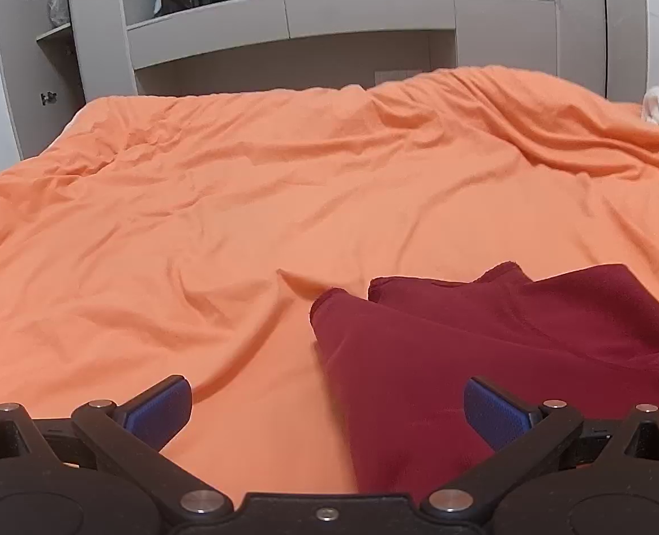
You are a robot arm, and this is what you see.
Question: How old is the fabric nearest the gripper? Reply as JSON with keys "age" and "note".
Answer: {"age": null, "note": "can't tell the fabric's age from a photo"}

Question: Of the spot at [445, 530] and the spot at [324, 313], which one is farther from the camera? Return JSON.
Answer: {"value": "spot at [324, 313]"}

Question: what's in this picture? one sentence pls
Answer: A gripper's view of a bed with a wrinkled orange cover, a dark red cloth lying on it, and pale cabinetry behind.

Question: What is the depth value of the dark red garment near [493, 352]? I need it in cm. Round it. Return JSON.
Answer: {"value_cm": 25}

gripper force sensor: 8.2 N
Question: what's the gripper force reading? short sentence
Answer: The gripper force reads 8.2 N.

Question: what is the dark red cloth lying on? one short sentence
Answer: The dark red cloth is on the orange bedcover.

